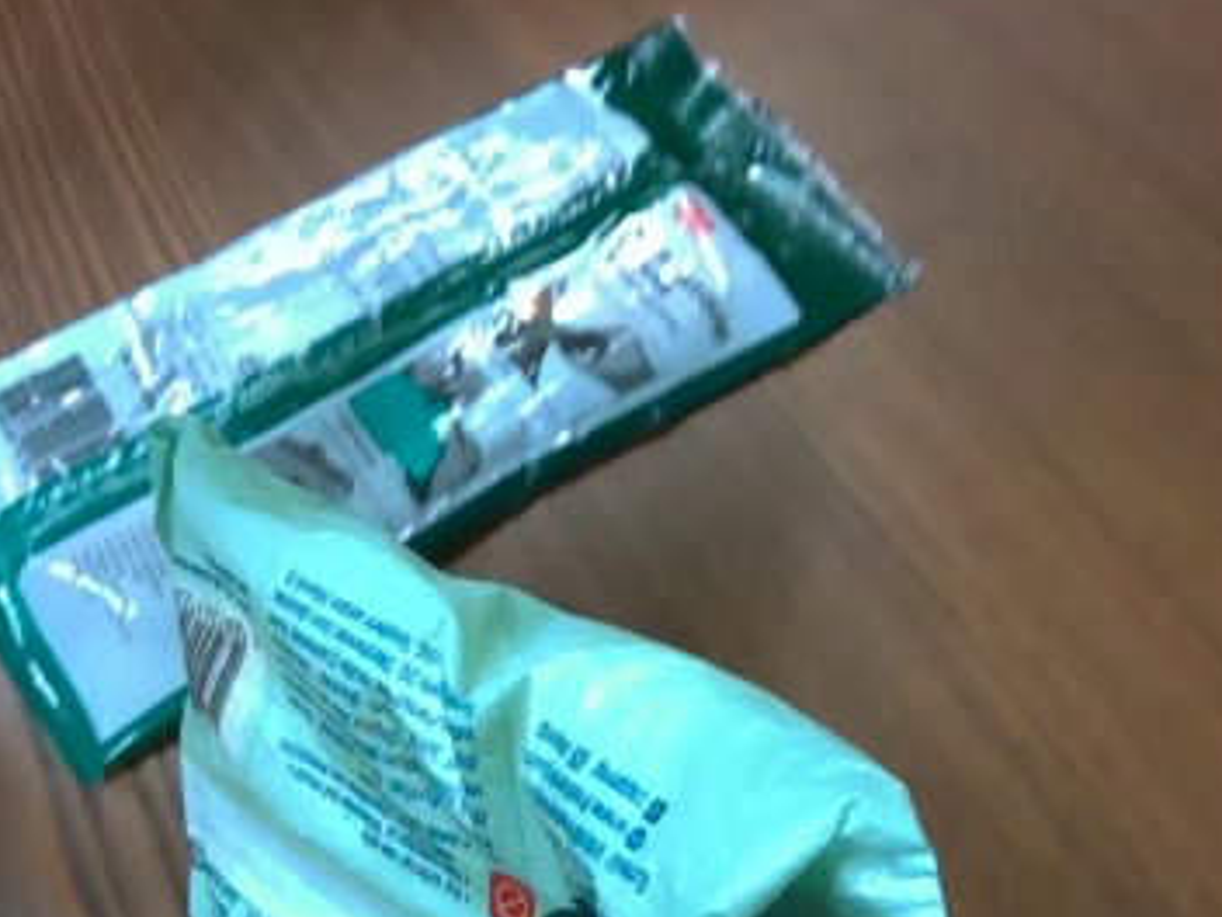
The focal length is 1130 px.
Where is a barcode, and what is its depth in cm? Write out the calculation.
Pixel: (53, 411)
Edges: (7, 443), (99, 393)
Apparent size = sqrt((99 - 7)^2 + (443 - 393)^2) = 105 px
Physical size: about 3.0 cm
Depth = focal length * physical size / apparent size = 1130 * 3.0 / 105 = 32.3 cm
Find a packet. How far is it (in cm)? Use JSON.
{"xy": [446, 335], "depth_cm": 34.9}
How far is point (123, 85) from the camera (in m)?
0.416
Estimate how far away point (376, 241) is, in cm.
36.6
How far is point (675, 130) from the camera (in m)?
0.390
